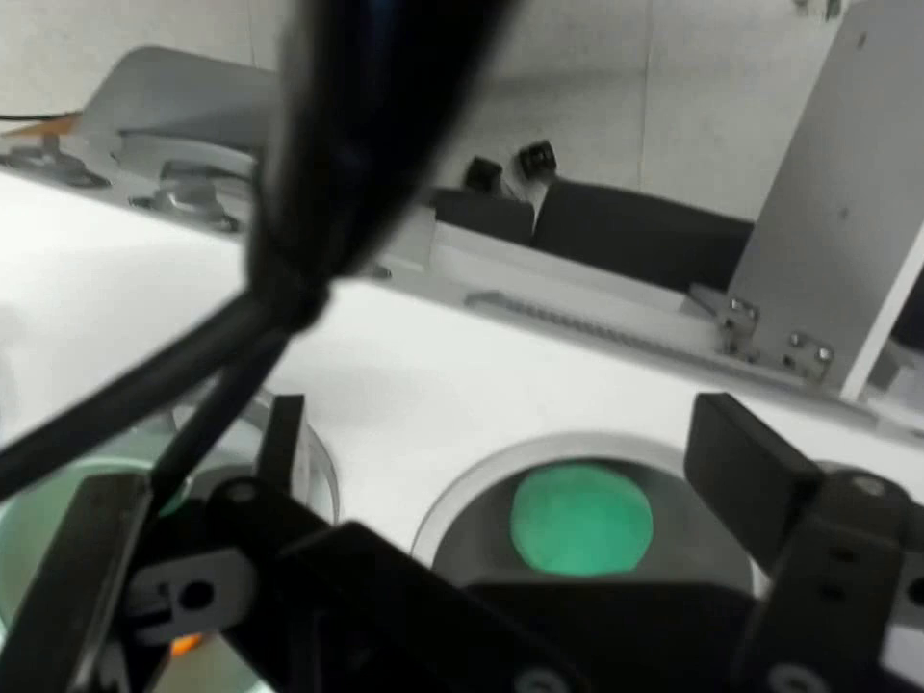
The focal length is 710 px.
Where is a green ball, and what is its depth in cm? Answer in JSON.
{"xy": [582, 516], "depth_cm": 32.7}
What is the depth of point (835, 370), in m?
0.390
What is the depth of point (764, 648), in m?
0.075
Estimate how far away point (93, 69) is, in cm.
119.5
